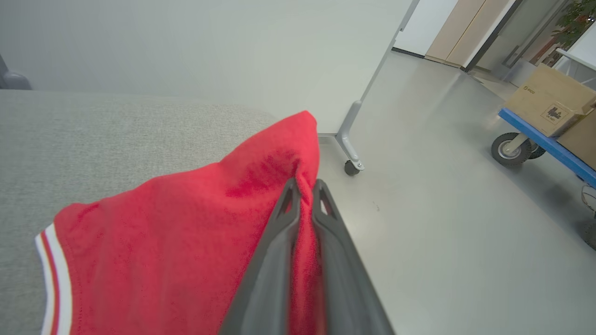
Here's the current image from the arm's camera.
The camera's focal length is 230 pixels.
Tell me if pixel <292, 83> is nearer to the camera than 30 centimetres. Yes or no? no
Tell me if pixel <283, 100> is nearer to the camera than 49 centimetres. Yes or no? no
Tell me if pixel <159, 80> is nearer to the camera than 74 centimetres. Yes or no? yes
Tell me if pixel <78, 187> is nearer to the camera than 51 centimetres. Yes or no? yes
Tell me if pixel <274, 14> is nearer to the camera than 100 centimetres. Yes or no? yes
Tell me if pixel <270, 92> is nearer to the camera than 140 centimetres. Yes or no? yes
